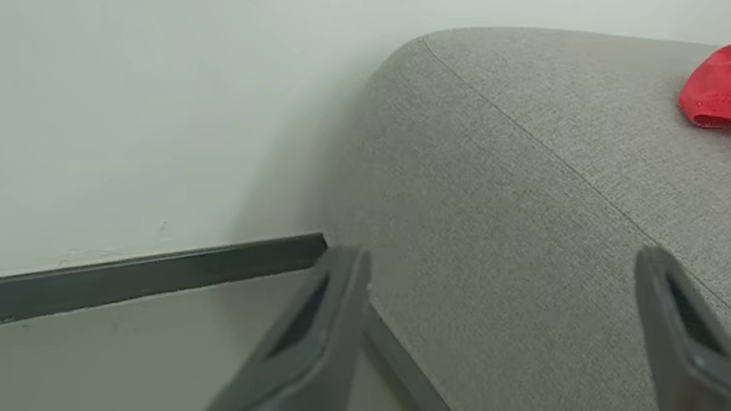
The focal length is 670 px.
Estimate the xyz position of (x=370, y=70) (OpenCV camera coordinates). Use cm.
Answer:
(0.8, -13.4, 67.9)

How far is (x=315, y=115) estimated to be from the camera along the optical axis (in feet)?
2.240

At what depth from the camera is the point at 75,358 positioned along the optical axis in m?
0.624

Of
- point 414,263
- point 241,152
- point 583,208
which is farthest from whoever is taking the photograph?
point 241,152

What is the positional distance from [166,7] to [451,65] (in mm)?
224

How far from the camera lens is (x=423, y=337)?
0.540 metres

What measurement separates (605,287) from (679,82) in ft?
0.856

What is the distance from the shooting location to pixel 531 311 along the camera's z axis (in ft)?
1.447

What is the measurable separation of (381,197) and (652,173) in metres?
0.234

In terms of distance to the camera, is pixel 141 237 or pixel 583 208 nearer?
pixel 583 208

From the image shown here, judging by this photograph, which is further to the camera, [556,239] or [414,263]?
[414,263]

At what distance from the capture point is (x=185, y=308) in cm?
70.1

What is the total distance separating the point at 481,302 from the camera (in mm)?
482

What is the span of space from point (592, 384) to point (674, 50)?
0.437 metres

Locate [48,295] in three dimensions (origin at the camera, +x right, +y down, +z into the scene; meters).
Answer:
(-0.281, 0.082, 0.655)

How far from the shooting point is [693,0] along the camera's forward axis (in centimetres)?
82.6

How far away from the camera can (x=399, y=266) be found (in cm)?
56.3

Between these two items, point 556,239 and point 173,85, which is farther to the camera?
point 173,85

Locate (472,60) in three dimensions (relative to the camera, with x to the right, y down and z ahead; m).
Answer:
(0.090, -0.119, 0.547)

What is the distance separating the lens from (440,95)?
534 millimetres

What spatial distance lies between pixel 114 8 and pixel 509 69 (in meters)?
0.302

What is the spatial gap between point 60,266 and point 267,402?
0.630m

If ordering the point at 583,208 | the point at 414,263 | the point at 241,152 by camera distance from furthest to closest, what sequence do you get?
the point at 241,152 → the point at 414,263 → the point at 583,208
